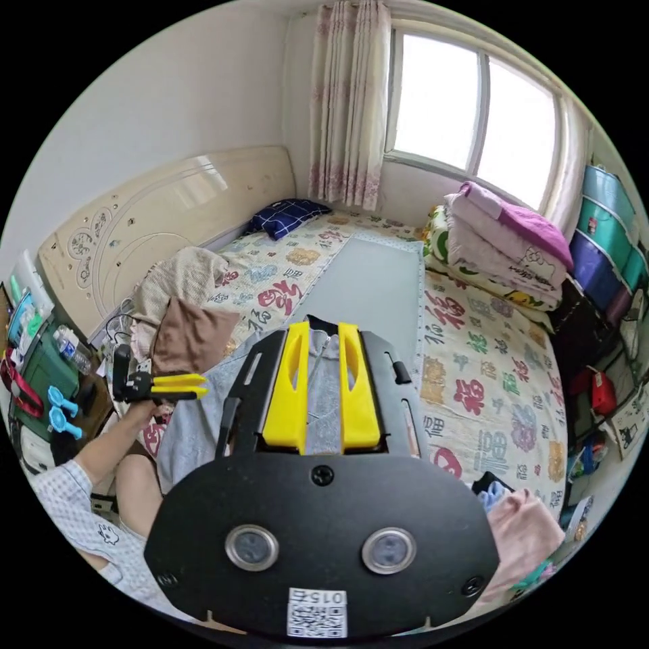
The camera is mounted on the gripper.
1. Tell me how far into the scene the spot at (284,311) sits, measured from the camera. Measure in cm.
~98.0 cm
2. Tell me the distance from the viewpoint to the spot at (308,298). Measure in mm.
~1028 mm
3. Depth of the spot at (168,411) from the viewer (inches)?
~23.6 in
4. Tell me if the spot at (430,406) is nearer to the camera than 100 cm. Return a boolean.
true
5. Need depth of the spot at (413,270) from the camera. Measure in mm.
~1233 mm
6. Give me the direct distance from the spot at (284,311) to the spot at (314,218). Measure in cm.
~140.4 cm
